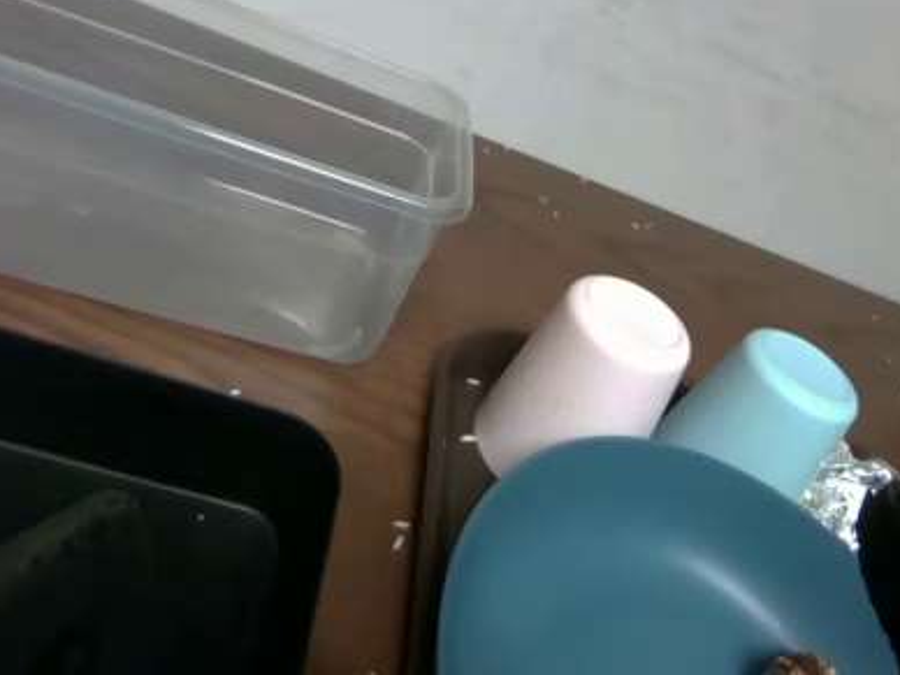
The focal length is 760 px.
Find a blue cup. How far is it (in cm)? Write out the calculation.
Pixel: (766, 416)
Edge pixels: (707, 373), (827, 453)
Size in pixels = √((827 − 707)² + (453 − 373)²) = 144 px
True size ≈ 5.9 cm
Depth = focal length × true size / size in pixels = 760 × 5.9 / 144 = 31.1 cm
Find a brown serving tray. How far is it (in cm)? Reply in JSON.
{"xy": [472, 363], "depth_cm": 37.5}
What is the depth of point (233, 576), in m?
0.240
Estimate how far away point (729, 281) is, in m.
0.584
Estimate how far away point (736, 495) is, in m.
0.307
